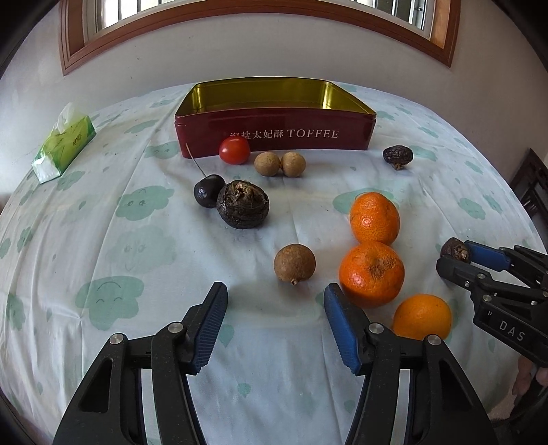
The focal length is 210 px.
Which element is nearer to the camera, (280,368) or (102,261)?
(280,368)

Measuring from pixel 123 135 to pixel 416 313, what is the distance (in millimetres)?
439

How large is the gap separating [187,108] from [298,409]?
0.324 m

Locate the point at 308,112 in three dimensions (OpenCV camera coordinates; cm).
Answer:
(3.4, -12.3, 19.0)

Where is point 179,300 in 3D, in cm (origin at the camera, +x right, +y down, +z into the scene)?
(-6.1, 4.4, 12.0)

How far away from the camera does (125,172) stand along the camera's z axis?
0.653ft

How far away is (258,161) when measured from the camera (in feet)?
0.590

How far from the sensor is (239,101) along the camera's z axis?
1.007 ft

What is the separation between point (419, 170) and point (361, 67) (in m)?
0.576

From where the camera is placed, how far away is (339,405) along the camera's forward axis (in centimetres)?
8.4

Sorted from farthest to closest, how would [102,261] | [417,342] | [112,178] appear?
1. [112,178]
2. [102,261]
3. [417,342]

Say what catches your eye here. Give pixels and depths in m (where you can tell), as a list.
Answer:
- dried fruit (397, 156): 0.206 m
- green tissue pack (63, 144)
- dark cherry (208, 190): 0.154 m
- longan (294, 263): 0.119 m
- water chestnut (243, 204)
- cherry tomato (234, 150): 0.187 m

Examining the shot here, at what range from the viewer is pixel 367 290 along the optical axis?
0.104 metres

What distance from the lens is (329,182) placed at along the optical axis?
194mm

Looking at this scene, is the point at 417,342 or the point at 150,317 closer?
the point at 417,342

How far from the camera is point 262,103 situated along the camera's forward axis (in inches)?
12.38

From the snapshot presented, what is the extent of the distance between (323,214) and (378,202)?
48mm

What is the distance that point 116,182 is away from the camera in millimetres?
188
